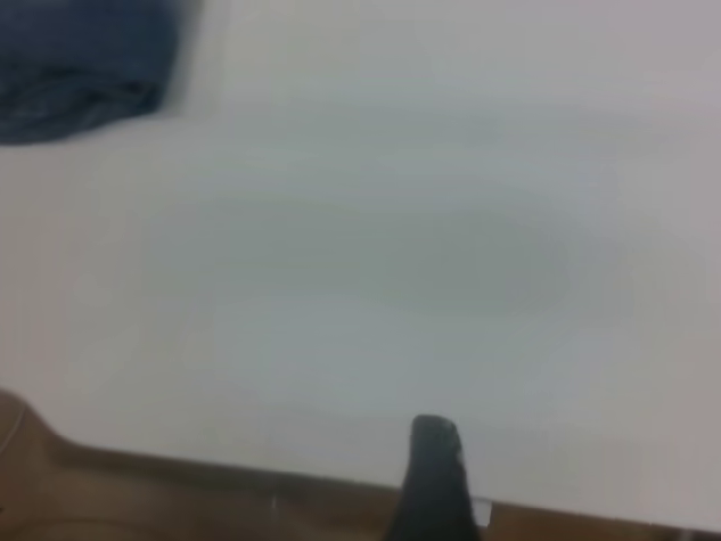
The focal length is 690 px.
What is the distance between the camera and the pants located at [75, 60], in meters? Close to 0.451 meters.
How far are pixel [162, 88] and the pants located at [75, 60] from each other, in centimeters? Roughly 5.8 centimeters.
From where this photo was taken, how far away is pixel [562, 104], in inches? 17.1 inches, roughly.
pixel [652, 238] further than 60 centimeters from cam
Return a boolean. False
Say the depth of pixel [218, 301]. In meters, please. Somewhere near 0.415 meters.
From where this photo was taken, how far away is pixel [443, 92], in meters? Roughly 0.444 meters from the viewpoint.
